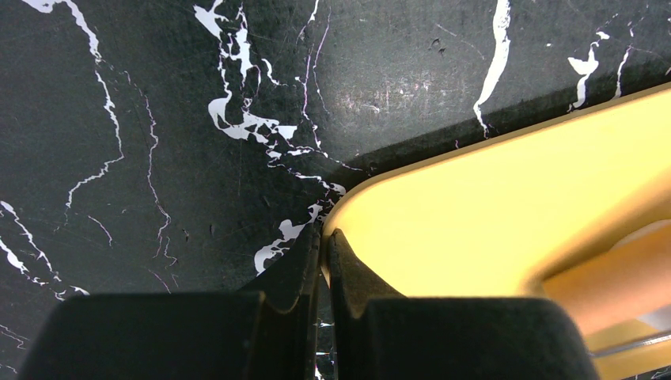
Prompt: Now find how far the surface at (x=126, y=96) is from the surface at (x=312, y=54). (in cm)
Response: 6.3

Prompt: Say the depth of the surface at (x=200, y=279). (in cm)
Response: 15.8

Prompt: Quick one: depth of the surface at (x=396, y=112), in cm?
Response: 12.8

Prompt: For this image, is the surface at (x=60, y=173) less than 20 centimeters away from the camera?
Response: Yes.

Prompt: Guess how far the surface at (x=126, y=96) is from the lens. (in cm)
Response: 11.2

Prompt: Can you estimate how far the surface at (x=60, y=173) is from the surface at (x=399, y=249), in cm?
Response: 14.0

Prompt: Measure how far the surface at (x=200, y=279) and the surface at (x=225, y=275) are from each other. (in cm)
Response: 1.2

